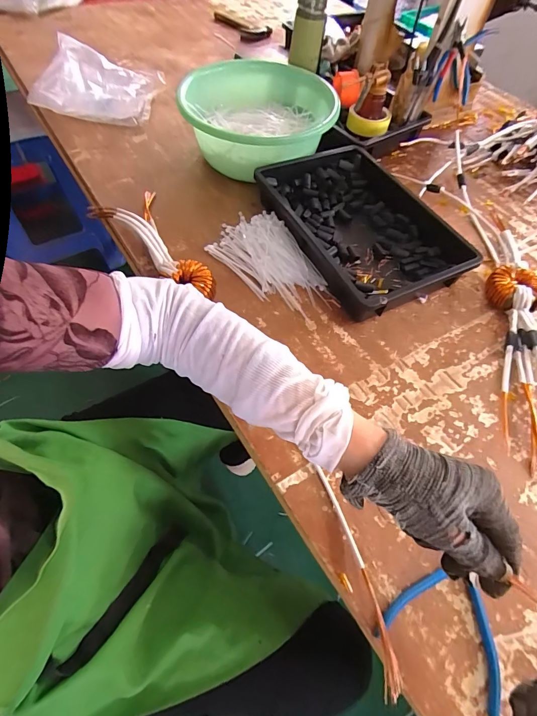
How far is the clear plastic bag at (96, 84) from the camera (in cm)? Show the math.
Opposite edges: (41, 74), (149, 118)
Actual size: about 26.7 cm
Size in pixels = sqrt((149 - 41)^2 + (118 - 74)^2) = 117 px
Focal length: about 360 px
Distance = focal length * actual size / size in pixels = 360 * 26.7 / 117 = 82.2 cm
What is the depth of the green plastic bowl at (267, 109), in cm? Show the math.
Opposite edges: (177, 104), (340, 105)
Actual size: about 33.9 cm
Size in pixels = sqrt((340 - 177)^2 + (105 - 104)^2) = 163 px
Distance = focal length * actual size / size in pixels = 360 * 33.9 / 163 = 74.9 cm
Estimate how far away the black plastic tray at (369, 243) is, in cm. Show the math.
Opposite edges: (255, 173), (481, 261)
Actual size: about 44.4 cm
Size in pixels = sqrt((481 - 255)^2 + (261 - 173)^2) = 243 px
Distance = focal length * actual size / size in pixels = 360 * 44.4 / 243 = 65.8 cm
